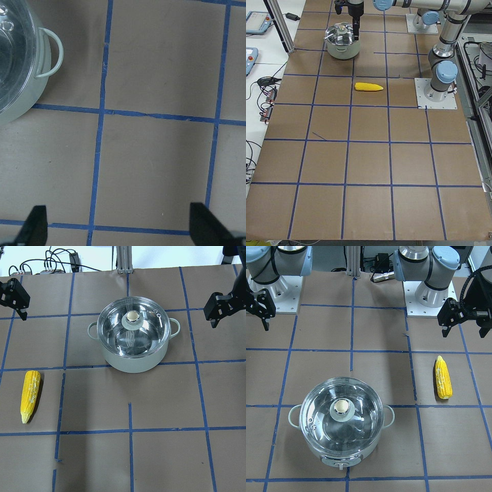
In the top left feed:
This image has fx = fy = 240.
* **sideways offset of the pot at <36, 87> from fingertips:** 11.4cm left.
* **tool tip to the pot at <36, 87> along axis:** 23.4cm.
